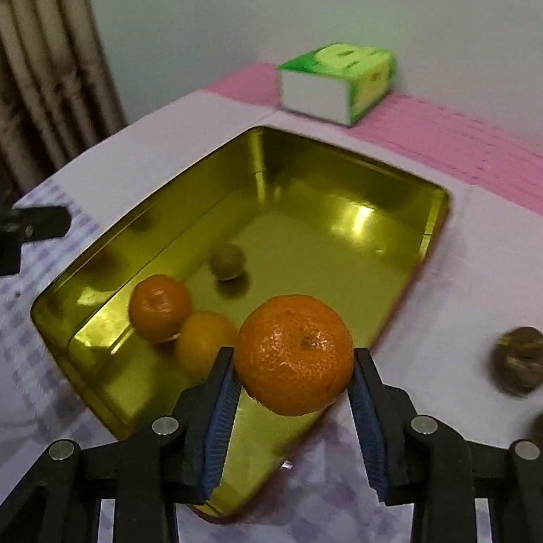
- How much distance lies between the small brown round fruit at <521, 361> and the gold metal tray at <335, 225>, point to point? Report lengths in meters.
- About 0.17 m apart.
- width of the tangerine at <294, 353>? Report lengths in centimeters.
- Around 4 cm across.
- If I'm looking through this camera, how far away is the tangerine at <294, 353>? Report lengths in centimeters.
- Roughly 10 cm from the viewpoint.
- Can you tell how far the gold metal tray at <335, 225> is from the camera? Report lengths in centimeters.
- Estimated at 27 cm.
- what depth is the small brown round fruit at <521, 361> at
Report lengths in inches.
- Close to 7 in.
